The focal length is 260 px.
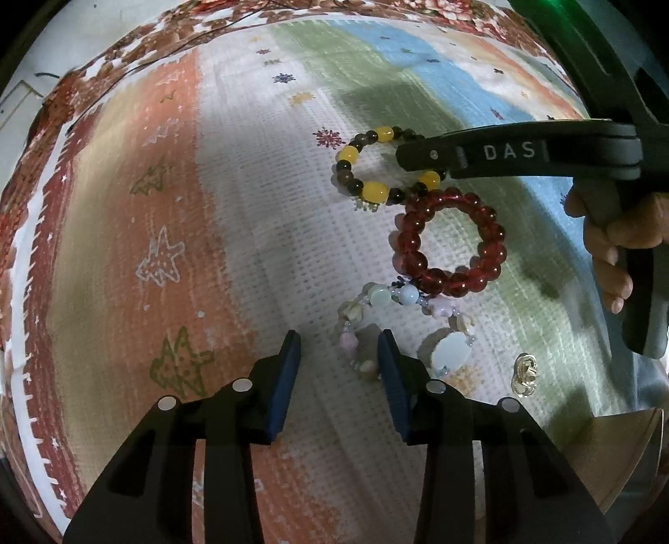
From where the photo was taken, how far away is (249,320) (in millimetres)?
118

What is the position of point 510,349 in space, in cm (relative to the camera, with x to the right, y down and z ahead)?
(9.8, 4.1, 11.8)

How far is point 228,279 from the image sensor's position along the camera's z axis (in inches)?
4.89

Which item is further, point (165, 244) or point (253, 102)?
point (253, 102)

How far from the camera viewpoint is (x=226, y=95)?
0.605 ft

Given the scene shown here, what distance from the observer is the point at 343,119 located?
0.564 ft

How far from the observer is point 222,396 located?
7.1 centimetres

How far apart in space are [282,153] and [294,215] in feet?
0.171

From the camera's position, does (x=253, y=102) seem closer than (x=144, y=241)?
No

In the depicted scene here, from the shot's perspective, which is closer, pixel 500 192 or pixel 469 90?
pixel 500 192

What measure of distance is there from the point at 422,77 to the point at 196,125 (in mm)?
235

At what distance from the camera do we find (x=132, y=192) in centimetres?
14.3

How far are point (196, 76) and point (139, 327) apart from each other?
0.971 ft

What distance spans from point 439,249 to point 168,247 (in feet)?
0.522

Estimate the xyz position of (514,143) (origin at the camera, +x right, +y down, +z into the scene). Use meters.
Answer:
(0.064, -0.048, 0.067)

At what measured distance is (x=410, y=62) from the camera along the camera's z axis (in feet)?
0.739

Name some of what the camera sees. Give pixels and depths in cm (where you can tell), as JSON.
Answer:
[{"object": "small pale trinket", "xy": [526, 373], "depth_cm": 11.3}, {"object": "striped cloth", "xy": [259, 209], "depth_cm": 13.9}, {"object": "pastel bracelet", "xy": [376, 309]}]

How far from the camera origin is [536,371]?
0.372 ft
